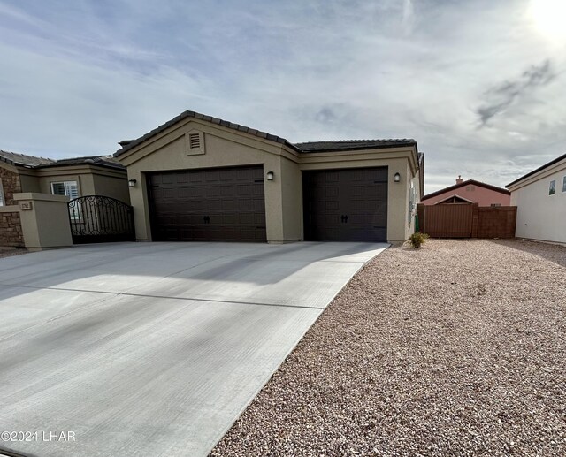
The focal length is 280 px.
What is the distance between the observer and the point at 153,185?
10.6 m

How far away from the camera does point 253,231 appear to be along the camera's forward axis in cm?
966

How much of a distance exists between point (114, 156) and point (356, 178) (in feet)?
28.9

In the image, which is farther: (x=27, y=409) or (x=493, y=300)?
(x=493, y=300)

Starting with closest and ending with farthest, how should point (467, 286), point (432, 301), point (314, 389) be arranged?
point (314, 389)
point (432, 301)
point (467, 286)

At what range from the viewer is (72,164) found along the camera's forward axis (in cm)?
1134

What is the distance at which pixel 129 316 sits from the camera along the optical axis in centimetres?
340

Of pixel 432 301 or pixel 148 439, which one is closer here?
pixel 148 439

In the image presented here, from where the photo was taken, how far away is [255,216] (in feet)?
31.4

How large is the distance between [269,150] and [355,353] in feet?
24.0

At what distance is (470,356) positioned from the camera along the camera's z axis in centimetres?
246

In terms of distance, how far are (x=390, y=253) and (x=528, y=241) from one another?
9206 millimetres

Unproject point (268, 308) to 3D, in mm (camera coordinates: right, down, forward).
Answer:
(-182, 995, 3545)

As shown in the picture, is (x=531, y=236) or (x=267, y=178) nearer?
(x=267, y=178)

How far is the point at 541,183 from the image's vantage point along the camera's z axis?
39.6ft

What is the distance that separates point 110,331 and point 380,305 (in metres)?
3.18

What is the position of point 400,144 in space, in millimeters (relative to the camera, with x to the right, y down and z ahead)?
(3675, -2635, 8898)

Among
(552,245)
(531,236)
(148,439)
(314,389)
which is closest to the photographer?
(148,439)

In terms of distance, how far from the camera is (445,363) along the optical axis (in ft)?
7.73

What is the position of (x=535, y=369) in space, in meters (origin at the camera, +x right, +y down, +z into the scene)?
(2.01, 1.13, 2.26)

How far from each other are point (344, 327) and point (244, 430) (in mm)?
1639

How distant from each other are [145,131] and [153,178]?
5.67 feet

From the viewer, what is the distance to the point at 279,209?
8969 millimetres
